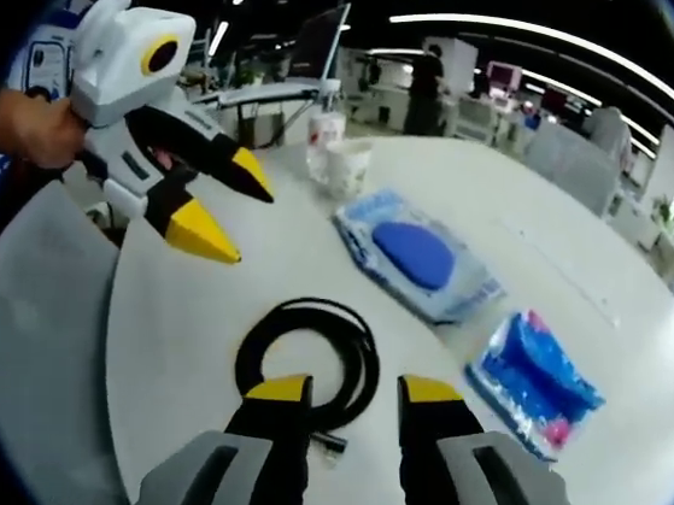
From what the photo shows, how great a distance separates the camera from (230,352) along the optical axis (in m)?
0.186

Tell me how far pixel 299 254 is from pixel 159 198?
0.180 meters

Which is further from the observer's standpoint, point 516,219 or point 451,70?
point 451,70

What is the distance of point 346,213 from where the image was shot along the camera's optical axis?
1.066ft

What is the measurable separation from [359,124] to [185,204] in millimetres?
4576

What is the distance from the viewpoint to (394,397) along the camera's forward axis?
0.164 metres

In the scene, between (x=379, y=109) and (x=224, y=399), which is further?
(x=379, y=109)

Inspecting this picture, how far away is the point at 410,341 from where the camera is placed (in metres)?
0.202

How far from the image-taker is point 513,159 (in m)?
0.781

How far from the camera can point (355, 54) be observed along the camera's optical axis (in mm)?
3990

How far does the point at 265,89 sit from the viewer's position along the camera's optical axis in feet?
1.869

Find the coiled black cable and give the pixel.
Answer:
[310,348]

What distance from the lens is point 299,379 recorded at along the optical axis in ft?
0.324

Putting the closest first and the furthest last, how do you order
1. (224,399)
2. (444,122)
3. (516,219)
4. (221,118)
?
(224,399) → (516,219) → (221,118) → (444,122)

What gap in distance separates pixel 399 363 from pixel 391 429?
56mm

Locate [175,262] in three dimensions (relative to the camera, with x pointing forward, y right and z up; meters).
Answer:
(0.262, -0.193, -0.009)

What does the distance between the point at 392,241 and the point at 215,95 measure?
1.447 meters

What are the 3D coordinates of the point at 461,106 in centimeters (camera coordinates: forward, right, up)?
(226.3, 134.4, 164.7)
